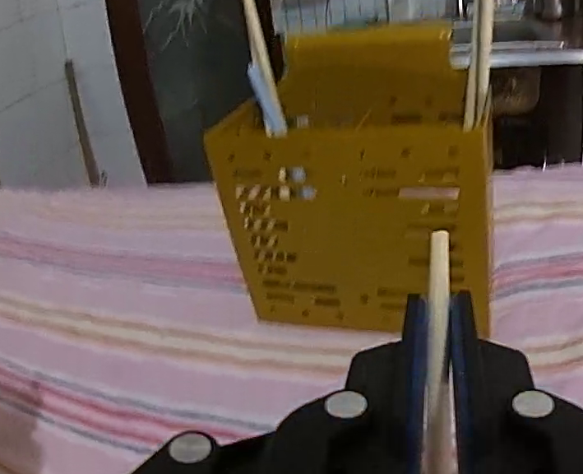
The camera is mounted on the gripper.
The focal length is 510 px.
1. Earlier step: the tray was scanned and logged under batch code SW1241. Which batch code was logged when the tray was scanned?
SW1241
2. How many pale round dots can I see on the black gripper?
Three
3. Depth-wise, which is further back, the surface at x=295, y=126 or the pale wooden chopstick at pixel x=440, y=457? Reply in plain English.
The surface at x=295, y=126 is further.
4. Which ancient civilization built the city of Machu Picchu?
Machu Picchu was built by the Inca in the fifteenth century.
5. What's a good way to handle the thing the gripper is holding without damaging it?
Grip it firmly but gently and avoid bending it, since a thin stick can snap.
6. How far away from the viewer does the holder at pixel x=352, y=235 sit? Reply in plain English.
27.2 cm from the camera.
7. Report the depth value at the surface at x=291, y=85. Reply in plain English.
Maybe 31.9 cm.
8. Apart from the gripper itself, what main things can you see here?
There is a mustard-yellow basket with holes, some pale thin sticks, and a striped cloth.
